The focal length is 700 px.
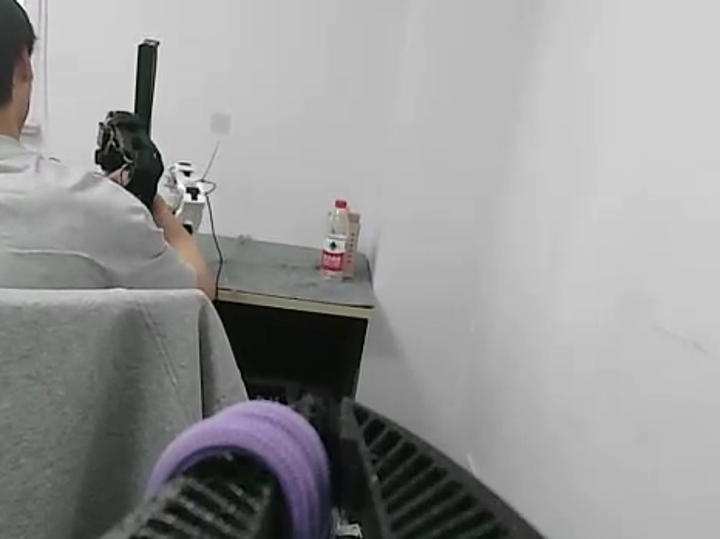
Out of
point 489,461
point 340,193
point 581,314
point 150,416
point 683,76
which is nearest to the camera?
point 150,416

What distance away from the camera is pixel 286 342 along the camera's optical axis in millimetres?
1836

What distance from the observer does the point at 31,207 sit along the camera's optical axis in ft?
2.549

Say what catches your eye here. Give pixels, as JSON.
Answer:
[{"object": "purple fabric strap", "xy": [303, 468]}]

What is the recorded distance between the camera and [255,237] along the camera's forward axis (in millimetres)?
2024

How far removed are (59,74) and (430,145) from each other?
1.070 m

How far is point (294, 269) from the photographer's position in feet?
5.909

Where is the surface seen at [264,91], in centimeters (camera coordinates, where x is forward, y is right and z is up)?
(191.1, -25.8, 48.2)

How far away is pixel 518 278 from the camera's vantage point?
55.96 inches

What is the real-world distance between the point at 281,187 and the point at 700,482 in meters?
1.422

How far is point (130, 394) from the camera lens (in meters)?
0.711

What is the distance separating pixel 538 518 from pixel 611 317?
0.405m

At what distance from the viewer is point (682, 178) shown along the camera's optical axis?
2.868 feet

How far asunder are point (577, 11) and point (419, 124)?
45.0 cm

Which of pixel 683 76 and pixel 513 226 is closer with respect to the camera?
pixel 683 76

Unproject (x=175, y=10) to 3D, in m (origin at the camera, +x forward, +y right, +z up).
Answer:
(1.869, -0.486, 0.683)

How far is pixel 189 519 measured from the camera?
99 mm

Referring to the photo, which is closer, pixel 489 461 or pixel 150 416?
pixel 150 416
